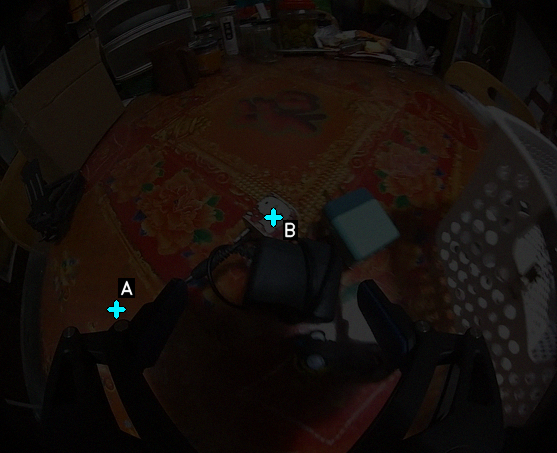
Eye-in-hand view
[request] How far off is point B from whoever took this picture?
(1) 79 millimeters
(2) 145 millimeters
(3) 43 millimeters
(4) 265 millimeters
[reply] 2
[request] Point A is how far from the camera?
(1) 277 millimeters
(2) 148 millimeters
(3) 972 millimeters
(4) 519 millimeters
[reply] 2
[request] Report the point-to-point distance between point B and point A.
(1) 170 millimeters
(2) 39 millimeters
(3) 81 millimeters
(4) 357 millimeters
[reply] 1
